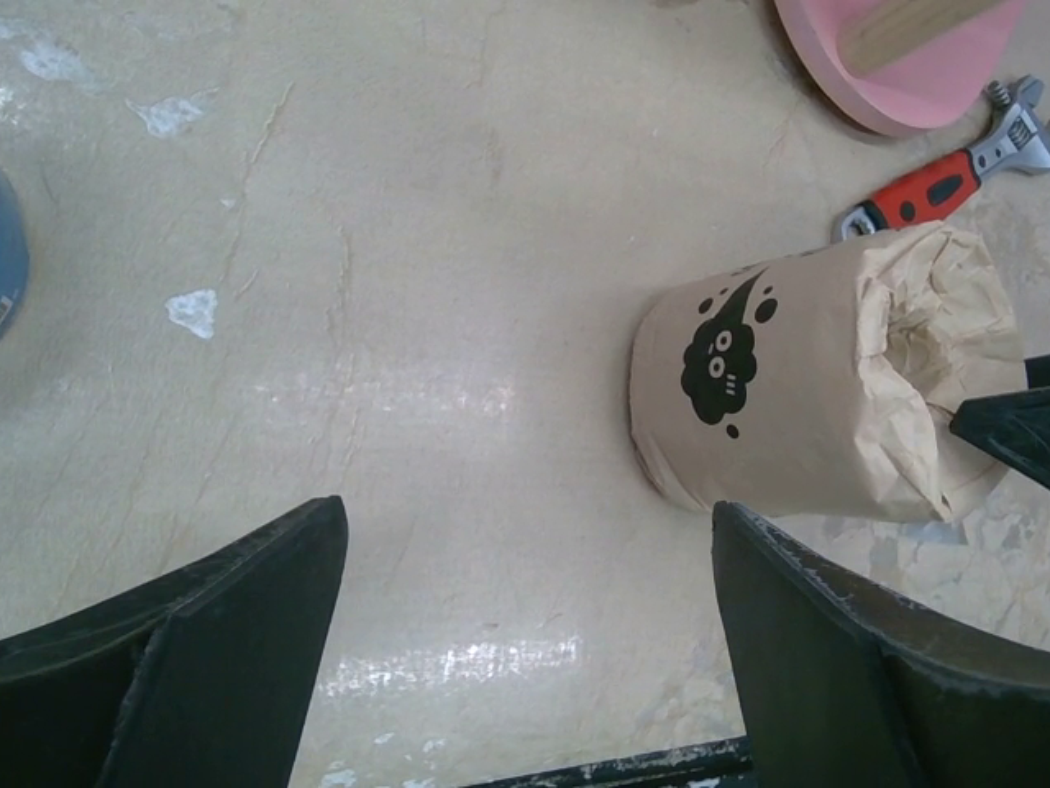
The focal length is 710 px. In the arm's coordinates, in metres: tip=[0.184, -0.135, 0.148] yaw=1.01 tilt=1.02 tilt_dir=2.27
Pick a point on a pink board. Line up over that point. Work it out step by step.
Pink board: at (917, 94)
Where the gripper would land: (371, 493)
Offset right in the image ~ 0.290 m
Offset up in the image ~ 0.225 m
Image right, in the arm's axes = (cos(yaw), sin(yaw)) = (cos(1.01), sin(1.01)) = (0.532, 0.847)
Image up, in the arm's axes = (-sin(yaw), cos(yaw)) = (-0.847, 0.532)
Move = offset right * image right + offset up * image up = 0.290 * (0.532, 0.847) + 0.225 * (-0.847, 0.532) = (-0.036, 0.365) m
New position = tip + move = (0.184, -0.135) + (-0.036, 0.365) = (0.148, 0.230) m
Distance to move = sqrt((-0.036)**2 + 0.365**2) = 0.367 m
Already lined up (within 0.02 m)? 0.367 >= 0.02, so no
